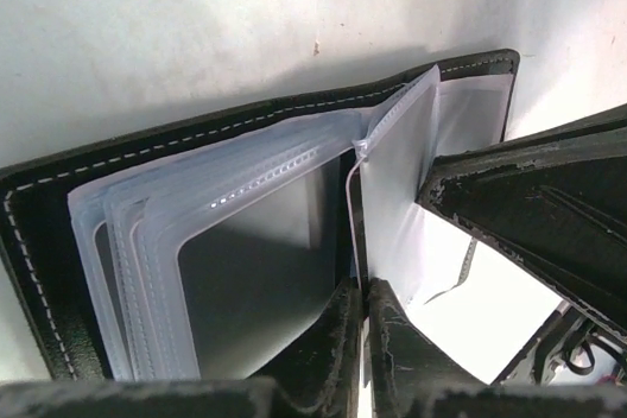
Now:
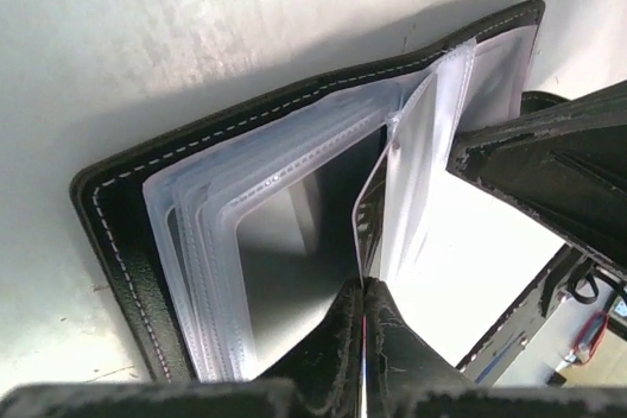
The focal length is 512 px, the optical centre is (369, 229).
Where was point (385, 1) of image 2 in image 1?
[292, 68]
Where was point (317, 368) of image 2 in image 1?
on the gripper
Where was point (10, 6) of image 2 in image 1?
out of view
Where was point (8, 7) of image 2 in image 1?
out of view
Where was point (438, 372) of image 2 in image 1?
on the gripper
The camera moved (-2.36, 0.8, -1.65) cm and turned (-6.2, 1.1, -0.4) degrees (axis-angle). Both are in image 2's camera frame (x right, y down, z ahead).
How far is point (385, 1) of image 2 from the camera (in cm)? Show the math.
Same point in image 1: (292, 68)
Lens distortion: small
With the camera's turn undone = (292, 68) rotated by (6.2, -1.1, 0.4) degrees = (280, 3)
Parallax in x = 280 - 385 = -105 px
Pixels from centre = 280 - 369 = -89 px
Depth = (focal length × move right - pixels from centre × move ahead) / parallax = (512 × (-2.36) - (-89) × (-1.65)) / (-105) = (-1208.32 - 146.85) / (-105) = -1355.17 / (-105) = 12.9 cm
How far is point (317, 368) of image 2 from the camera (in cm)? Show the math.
Same point in image 1: it moves with the camera, so can't triangulate
Estimated depth ≈ 8.3 cm
